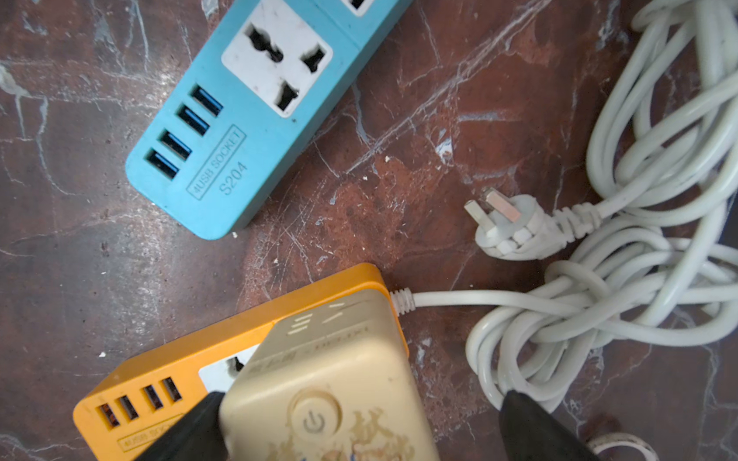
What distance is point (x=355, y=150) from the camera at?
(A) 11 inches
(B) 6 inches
B

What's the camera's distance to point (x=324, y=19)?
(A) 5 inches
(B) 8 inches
A

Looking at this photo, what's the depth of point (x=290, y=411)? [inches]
3 inches

